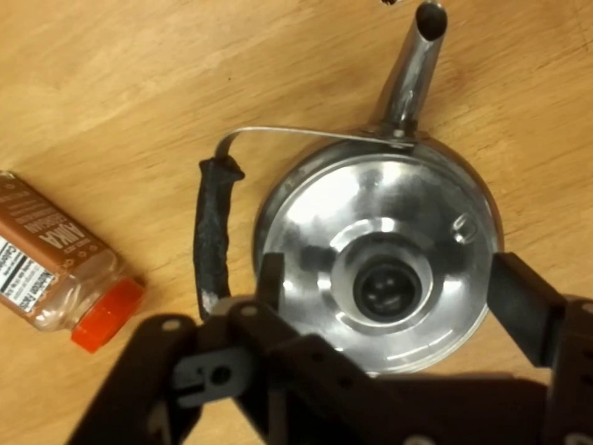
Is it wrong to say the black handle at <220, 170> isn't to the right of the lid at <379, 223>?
no

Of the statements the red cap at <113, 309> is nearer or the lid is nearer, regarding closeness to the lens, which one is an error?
the red cap is nearer

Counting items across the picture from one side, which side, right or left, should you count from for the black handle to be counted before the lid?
left

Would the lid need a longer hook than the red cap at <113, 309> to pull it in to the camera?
no

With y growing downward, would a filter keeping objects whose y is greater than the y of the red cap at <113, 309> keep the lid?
no

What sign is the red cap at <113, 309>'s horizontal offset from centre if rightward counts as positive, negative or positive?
negative

